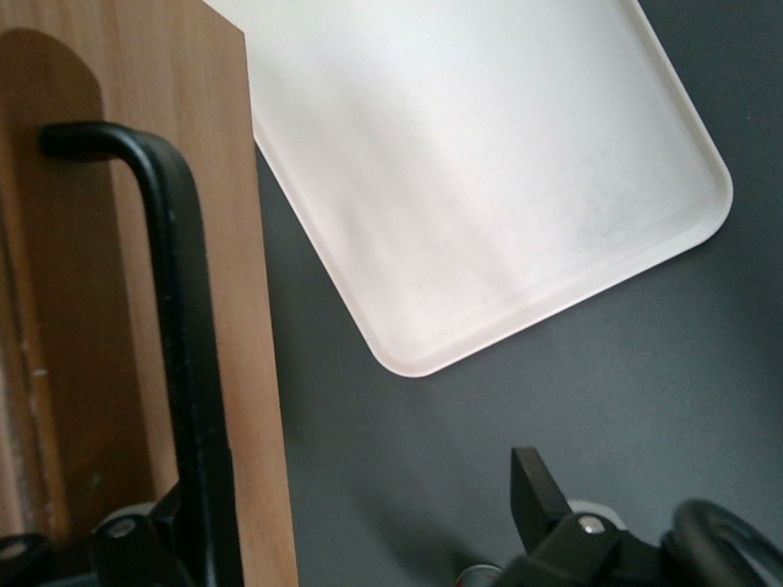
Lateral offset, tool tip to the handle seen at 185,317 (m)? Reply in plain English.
Relative to the jaws, the side-to-side position of the handle seen at 185,317 is 0.037m left.
